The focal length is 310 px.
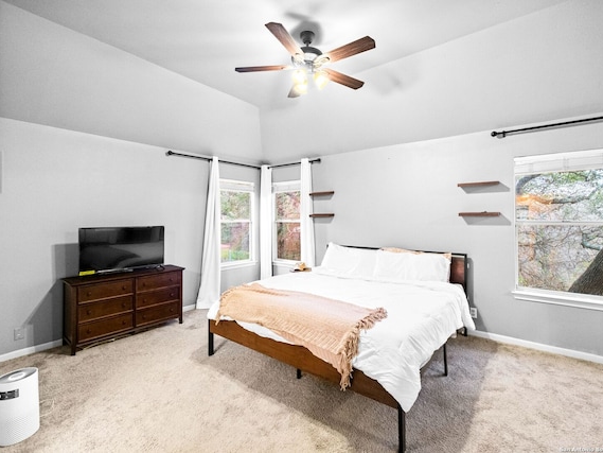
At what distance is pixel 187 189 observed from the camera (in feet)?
15.1

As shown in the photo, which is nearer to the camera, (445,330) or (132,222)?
(445,330)

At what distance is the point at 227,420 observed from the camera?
2138mm

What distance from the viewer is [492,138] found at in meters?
3.35

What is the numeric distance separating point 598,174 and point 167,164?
504cm

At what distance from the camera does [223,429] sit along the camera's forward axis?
2.06 metres

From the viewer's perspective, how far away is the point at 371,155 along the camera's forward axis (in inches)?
172

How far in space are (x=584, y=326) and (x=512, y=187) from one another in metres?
1.51

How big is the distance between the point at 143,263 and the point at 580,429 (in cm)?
434

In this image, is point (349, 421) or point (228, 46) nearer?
point (349, 421)

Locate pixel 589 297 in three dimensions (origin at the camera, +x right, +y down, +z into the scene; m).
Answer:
(2.88, 0.71, 2.98)

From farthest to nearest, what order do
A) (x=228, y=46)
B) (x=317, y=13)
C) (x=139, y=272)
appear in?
(x=139, y=272), (x=228, y=46), (x=317, y=13)

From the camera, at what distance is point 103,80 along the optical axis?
319cm

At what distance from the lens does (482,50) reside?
2779 mm

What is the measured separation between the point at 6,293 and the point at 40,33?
2424 mm

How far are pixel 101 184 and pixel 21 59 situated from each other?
1376 millimetres

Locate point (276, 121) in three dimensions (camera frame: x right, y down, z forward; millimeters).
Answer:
(-386, -1614, 4746)

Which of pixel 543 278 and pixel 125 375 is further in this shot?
pixel 543 278

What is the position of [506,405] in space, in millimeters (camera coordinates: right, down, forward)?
(1502, 1314, 2207)

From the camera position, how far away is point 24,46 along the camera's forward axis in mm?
2664

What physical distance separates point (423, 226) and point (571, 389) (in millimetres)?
2089

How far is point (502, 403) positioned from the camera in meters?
2.23

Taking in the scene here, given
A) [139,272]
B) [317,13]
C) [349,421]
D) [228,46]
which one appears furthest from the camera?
[139,272]
